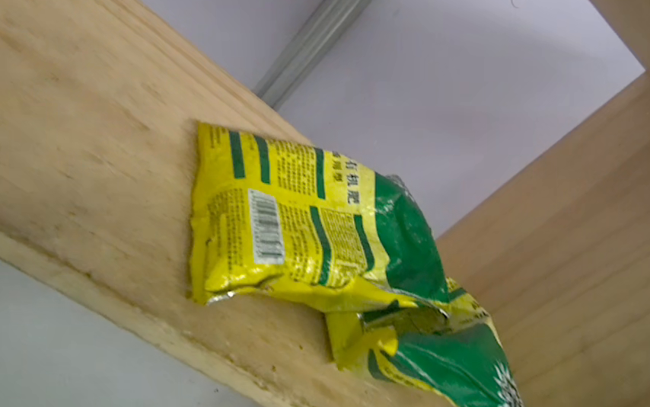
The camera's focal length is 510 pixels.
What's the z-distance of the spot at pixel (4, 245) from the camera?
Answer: Roughly 7.8 inches
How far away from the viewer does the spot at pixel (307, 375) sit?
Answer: Roughly 10.1 inches
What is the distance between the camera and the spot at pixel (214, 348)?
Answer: Roughly 9.0 inches
